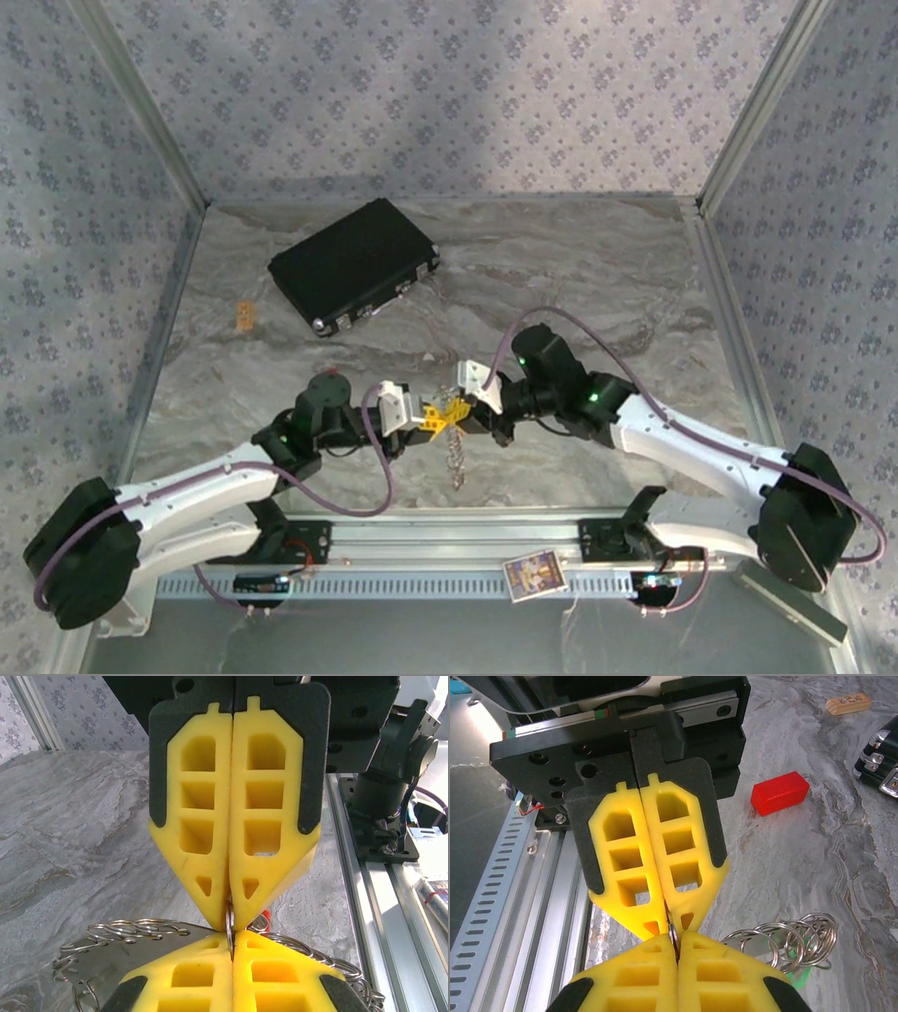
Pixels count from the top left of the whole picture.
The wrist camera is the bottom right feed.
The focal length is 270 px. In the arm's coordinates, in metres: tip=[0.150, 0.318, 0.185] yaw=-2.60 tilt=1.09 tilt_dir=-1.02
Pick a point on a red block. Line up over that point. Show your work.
Red block: pixel (780, 792)
Going straight down, the gripper lands at: (685, 1007)
Error right in the picture ~ 0.120 m
Error up in the picture ~ 0.210 m
Picture right, in the arm's axes = (cos(yaw), sin(yaw)) = (cos(-2.60), sin(-2.60)) = (-0.857, -0.516)
Picture up, in the arm's axes = (-sin(yaw), cos(yaw)) = (0.516, -0.857)
Move = error right * picture right + error up * picture up = 0.120 * (-0.857, -0.516) + 0.210 * (0.516, -0.857) = (0.006, -0.242) m
New position = tip + move = (0.150, 0.318) + (0.006, -0.242) = (0.156, 0.076) m
Distance to move = sqrt(0.006**2 + (-0.242)**2) = 0.242 m
Already lined up (within 0.02 m)? 0.242 >= 0.02, so no
